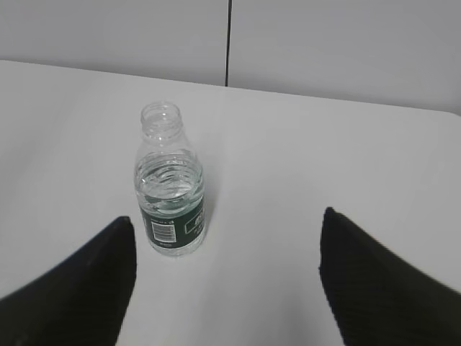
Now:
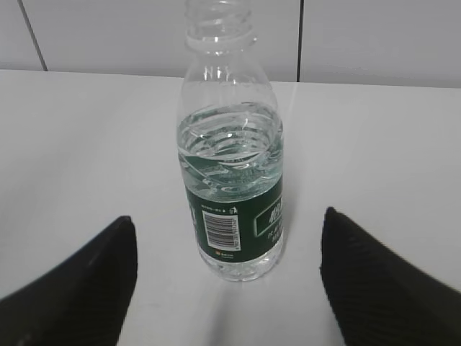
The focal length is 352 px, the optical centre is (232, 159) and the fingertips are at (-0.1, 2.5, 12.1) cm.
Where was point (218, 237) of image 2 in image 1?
[161, 235]
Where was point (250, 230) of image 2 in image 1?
[182, 231]
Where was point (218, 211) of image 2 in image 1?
[161, 222]
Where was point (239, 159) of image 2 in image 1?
[175, 197]
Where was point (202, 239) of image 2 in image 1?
[150, 235]
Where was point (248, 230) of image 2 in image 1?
[181, 231]
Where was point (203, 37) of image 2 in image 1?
[152, 136]
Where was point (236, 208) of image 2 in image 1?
[173, 221]
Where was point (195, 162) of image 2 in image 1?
[148, 198]
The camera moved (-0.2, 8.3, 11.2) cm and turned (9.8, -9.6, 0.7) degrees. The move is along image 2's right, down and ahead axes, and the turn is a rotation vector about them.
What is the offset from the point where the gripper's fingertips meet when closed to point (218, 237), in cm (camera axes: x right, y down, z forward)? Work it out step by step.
Same point in image 1: (161, 235)
Lens distortion: small
Corrected for the turn = (161, 235) rotated by (-9.8, 9.6, -0.7) degrees = (220, 300)
Shift in y = 300 - 237 = 63 px
Pixels from centre = 300 - 159 = 141 px
Depth = (focal length · move down - pixels from centre · move ahead) / shift = (352 · 8.3 - 141 · 11.2) / 63 = (2921.6 - 1579.2) / 63 = 1342.4 / 63 = 21.3 cm
Right of the camera = (x - centre x) · depth / focal length = (218 - 232) · 21.3 / 352 = -0.8 cm
Down from the camera = (y - centre y) · depth / focal length = (237 - 159) · 21.3 / 352 = 4.7 cm
From the fingertips = (right, down, depth) - fingertips = (-0.8, 4.7, 21.3) - (-0.1, 2.5, 12.1) = (-0.7, 2.2, 9.2) cm
Is that point where the fingertips would close? no
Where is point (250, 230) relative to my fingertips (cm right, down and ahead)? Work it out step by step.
Same point in image 1: (182, 231)
Lens distortion: small
Corrected for the turn = (182, 231) rotated by (-9.8, 9.6, -0.7) degrees = (242, 296)
Shift in y = 296 - 230 = 66 px
Pixels from centre = 296 - 159 = 137 px
Depth = (focal length · move down - pixels from centre · move ahead) / shift = (352 · 8.3 - 137 · 11.2) / 66 = (2921.6 - 1534.4) / 66 = 1387.2 / 66 = 21.0 cm
Right of the camera = (x - centre x) · depth / focal length = (250 - 232) · 21.0 / 352 = 1.1 cm
Down from the camera = (y - centre y) · depth / focal length = (230 - 159) · 21.0 / 352 = 4.2 cm
From the fingertips = (right, down, depth) - fingertips = (1.1, 4.2, 21.0) - (-0.1, 2.5, 12.1) = (1.2, 1.7, 8.9) cm
Is that point where the fingertips would close? no
